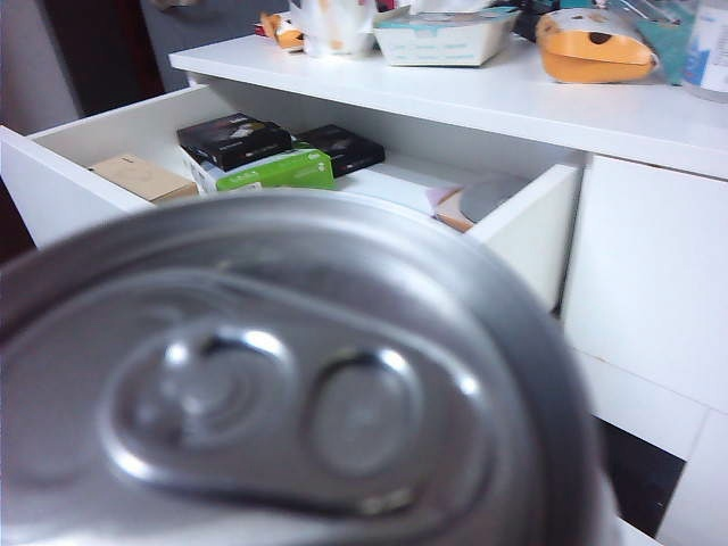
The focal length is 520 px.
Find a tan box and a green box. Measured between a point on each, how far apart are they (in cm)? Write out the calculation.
Tan box: at (148, 181), depth ~ 59.4 cm
Green box: at (304, 167), depth ~ 60.2 cm
Difference in the image plane ~ 17.8 cm
Depth difference = 60.2 - 59.4 = 0.8 cm
Straight-line distance = sqrt(difference in the image plane**2 + depth difference**2) = sqrt(17.8**2 + 0.8**2) = 17.8 cm
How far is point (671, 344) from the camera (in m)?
0.423
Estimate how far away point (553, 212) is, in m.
0.421
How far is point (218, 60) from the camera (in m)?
0.678
